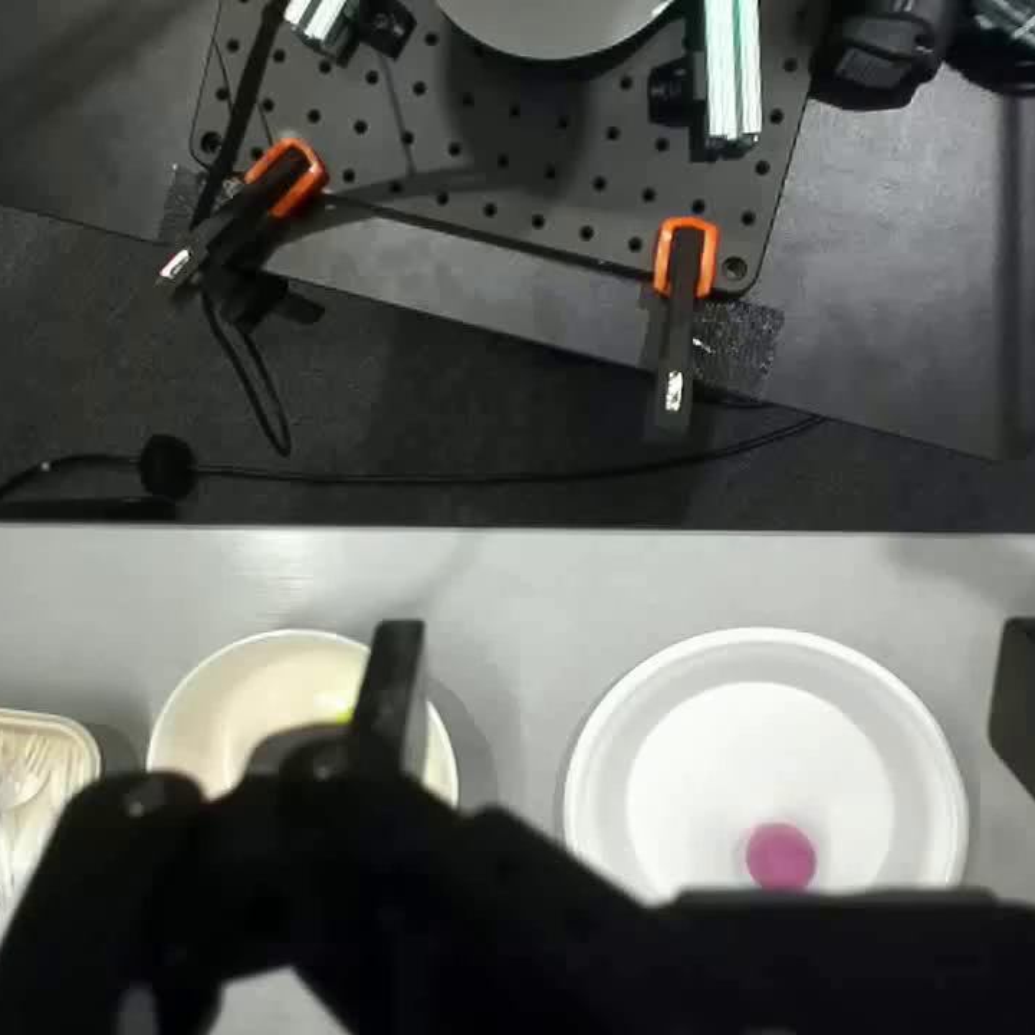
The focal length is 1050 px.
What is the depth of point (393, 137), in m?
0.641
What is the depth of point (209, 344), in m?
1.506
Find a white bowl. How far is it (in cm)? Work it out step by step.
Location: (756, 730)
Endpoints: (569, 771), (951, 753)
Apparent size = sqrt((951 - 569)**2 + (771 - 753)**2) = 382 px
True size ~ 21.6 cm
Depth = focal length * true size / apparent size = 1050 * 21.6 / 382 = 59.4 cm
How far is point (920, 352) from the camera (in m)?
0.630
